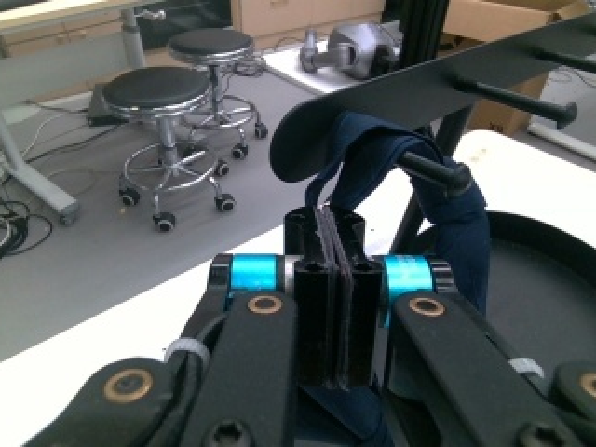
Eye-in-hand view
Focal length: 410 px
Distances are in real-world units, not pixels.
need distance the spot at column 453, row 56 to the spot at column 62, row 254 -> About 134 cm
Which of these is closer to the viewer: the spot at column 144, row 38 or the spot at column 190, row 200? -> The spot at column 190, row 200
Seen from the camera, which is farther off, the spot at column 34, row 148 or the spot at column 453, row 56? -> The spot at column 34, row 148
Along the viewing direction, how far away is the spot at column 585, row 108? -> About 220 cm
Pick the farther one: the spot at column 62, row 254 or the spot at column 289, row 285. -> The spot at column 62, row 254
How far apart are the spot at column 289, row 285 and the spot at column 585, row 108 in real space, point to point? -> About 268 cm
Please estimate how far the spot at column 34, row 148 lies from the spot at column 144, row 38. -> About 92 cm
